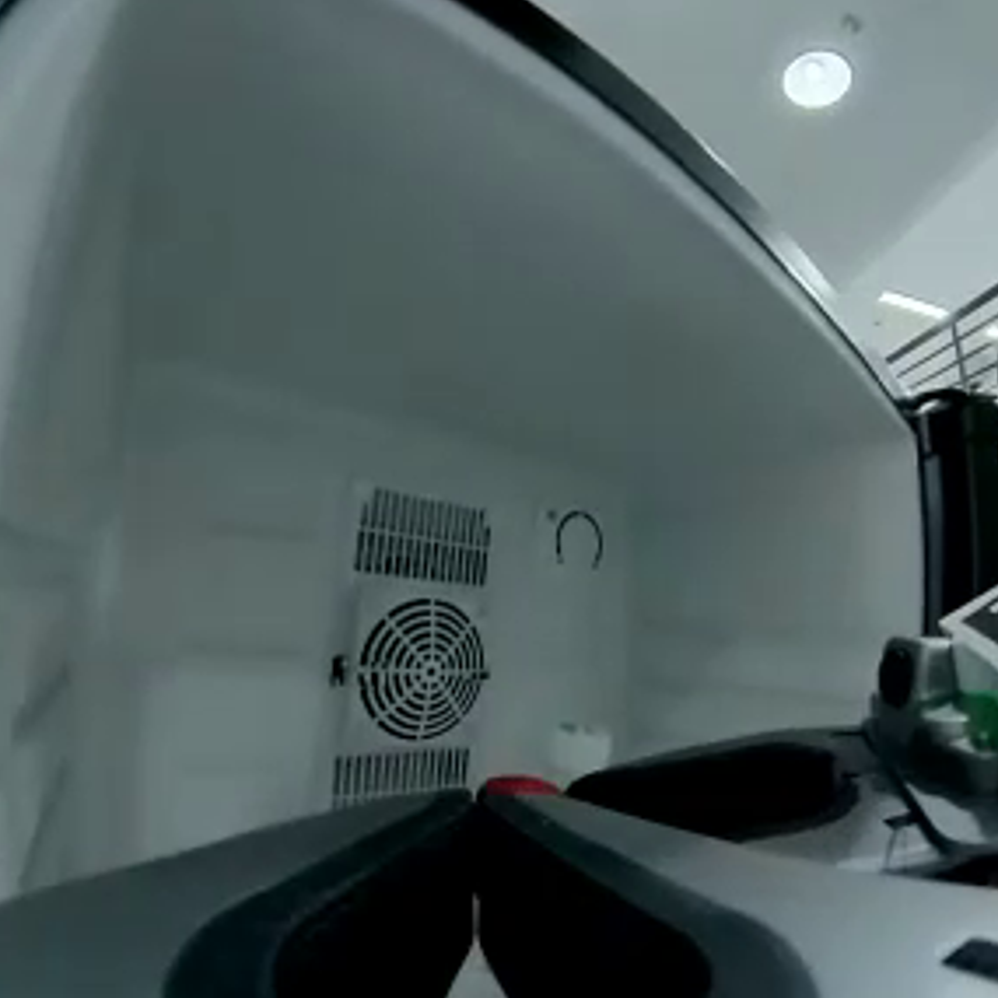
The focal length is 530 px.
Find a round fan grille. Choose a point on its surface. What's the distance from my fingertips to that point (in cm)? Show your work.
Where the fingertips would meet: pixel (505, 775), depth ≈ 11.0 cm
Round fan grille: pixel (425, 674), depth ≈ 27.6 cm
Ahead = object depth - fingertip depth = 27.6 - 11.0 = 16.6 cm
Right of the fingertips ≈ -3.1 cm
Down from the fingertips ≈ 2.3 cm
Straight-line distance = √(ahead² + right² + down²) = √(16.6² + (-3.1)² + 2.3²) = 17.0 cm
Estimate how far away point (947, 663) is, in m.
0.13
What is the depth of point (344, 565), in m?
0.26
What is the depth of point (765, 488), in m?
0.30
